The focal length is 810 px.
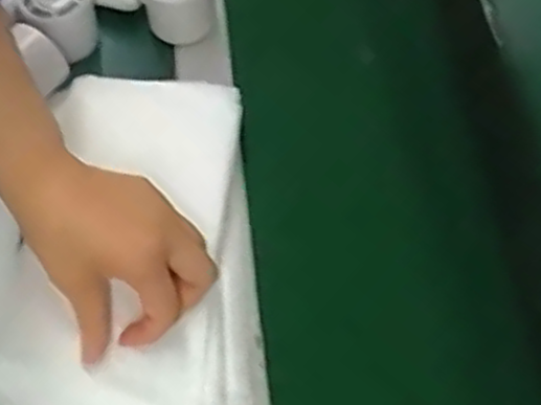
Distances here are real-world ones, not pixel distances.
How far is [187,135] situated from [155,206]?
93 mm

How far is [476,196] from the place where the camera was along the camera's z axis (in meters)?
0.612

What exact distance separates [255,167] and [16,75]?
24.0 centimetres

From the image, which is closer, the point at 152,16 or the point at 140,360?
the point at 140,360

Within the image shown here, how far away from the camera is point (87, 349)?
490 millimetres

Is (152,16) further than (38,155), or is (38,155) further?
(152,16)

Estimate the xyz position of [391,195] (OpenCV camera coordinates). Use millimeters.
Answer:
(88, -7, 626)

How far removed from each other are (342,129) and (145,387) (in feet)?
0.854

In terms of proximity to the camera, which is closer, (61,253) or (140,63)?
(61,253)

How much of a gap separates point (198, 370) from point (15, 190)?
0.157 metres

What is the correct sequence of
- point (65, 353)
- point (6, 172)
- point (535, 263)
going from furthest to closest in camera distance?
point (535, 263), point (65, 353), point (6, 172)

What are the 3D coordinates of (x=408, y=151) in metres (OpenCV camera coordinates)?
(0.102, -0.040, 0.632)

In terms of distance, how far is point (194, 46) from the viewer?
2.072 ft

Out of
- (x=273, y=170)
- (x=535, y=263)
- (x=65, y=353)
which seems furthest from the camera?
(x=273, y=170)

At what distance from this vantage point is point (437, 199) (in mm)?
617

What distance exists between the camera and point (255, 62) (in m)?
0.659

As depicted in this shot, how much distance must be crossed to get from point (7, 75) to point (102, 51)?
0.190 meters

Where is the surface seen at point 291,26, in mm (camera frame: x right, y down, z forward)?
(18, -145, 668)

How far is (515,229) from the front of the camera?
59.6 centimetres

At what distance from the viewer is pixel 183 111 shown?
58.5 cm

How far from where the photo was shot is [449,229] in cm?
60.7

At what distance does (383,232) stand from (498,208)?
8.0cm

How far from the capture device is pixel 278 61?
66.2 cm
